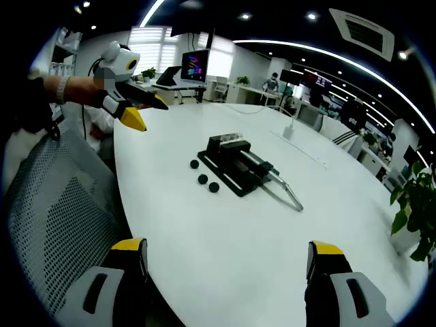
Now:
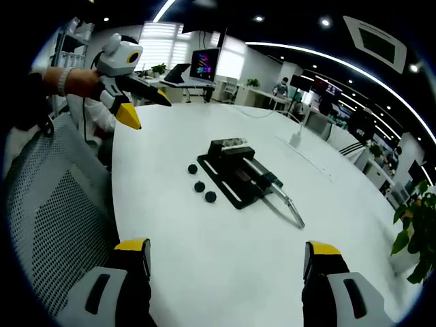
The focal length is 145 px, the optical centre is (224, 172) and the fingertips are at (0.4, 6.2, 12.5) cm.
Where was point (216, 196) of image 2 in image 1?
[219, 186]
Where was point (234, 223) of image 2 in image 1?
[236, 211]
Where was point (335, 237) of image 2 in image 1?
[334, 219]
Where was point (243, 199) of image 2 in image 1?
[243, 188]
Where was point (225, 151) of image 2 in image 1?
[223, 146]
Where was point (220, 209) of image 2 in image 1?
[223, 198]
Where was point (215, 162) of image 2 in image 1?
[215, 157]
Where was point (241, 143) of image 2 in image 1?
[237, 137]
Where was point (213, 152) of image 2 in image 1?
[212, 147]
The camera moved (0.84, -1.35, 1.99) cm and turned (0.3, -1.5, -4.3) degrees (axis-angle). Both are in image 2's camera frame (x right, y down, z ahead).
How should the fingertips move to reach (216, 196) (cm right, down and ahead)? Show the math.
Same point in image 1: (219, 186)
Lens distortion: too large to triangulate
Depth by eye ≈ 24.5 cm
Right of the camera = (x − centre x) × depth ÷ focal length = (216 − 224) × 24.5 ÷ 145 = -1.4 cm
Down from the camera = (y − centre y) × depth ÷ focal length = (196 − 172) × 24.5 ÷ 145 = 4.1 cm
Offset = (right, down, depth) − fingertips = (-1.4, 4.1, 24.5) − (0.4, 6.2, 12.5) = (-1.8, -2.1, 12.0) cm
Between the fingers? no
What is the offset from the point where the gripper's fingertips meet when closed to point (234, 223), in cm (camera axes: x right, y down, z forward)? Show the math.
Same point in image 1: (236, 211)
Lens distortion: too large to triangulate
Depth by eye ≈ 20.9 cm
Right of the camera ≈ 1.5 cm
Down from the camera ≈ 7.7 cm
Offset = (right, down, depth) − fingertips = (1.5, 7.7, 20.9) − (0.4, 6.2, 12.5) = (1.1, 1.5, 8.4) cm
Between the fingers? no
